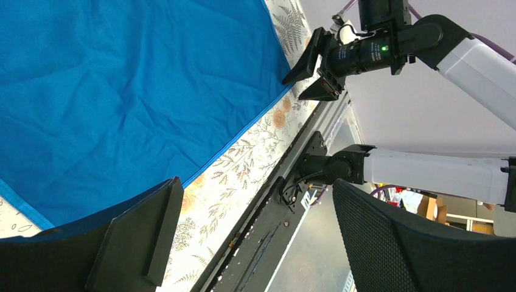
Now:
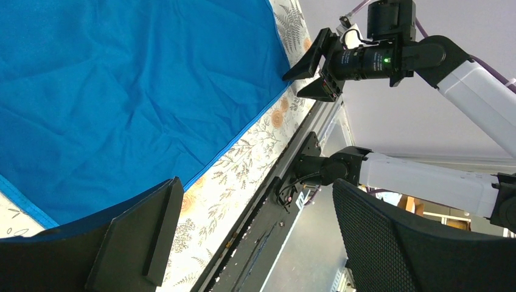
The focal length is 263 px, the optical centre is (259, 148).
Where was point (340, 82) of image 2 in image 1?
[340, 79]
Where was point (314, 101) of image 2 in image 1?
[318, 101]
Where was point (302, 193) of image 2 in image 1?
[307, 192]
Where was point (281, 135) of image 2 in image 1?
[284, 135]
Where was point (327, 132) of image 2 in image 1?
[333, 131]
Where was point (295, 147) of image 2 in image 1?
[299, 147]
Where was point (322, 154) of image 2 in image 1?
[328, 153]
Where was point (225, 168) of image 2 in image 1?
[225, 168]
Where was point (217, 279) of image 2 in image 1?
[219, 278]
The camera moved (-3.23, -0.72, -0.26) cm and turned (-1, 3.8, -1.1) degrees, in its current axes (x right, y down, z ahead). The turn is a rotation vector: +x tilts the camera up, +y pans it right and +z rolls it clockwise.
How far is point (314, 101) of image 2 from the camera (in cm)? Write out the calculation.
Same point in image 1: (318, 101)
Lens distortion: small
Without the rotation = (318, 101) rotated by (1, -3.8, 1.1) degrees = (301, 98)
Parallax in x = 301 - 314 = -13 px
Pixels from centre = 301 - 259 = 42 px
Depth = (focal length × move right - pixels from centre × move ahead) / parallax = (263 × (-3.23) - 42 × (-0.26)) / (-13) = (-849.49 - (-10.92)) / (-13) = -838.57 / (-13) = 64.5 cm
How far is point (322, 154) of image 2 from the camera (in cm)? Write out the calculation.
Same point in image 1: (328, 153)
Lens distortion: small
Without the rotation = (328, 153) rotated by (1, -3.8, 1.1) degrees = (310, 150)
Parallax in x = 310 - 322 = -12 px
Pixels from centre = 310 - 259 = 51 px
Depth = (focal length × move right - pixels from centre × move ahead) / parallax = (263 × (-3.23) - 51 × (-0.26)) / (-12) = (-849.49 - (-13.26)) / (-12) = -836.23 / (-12) = 69.7 cm
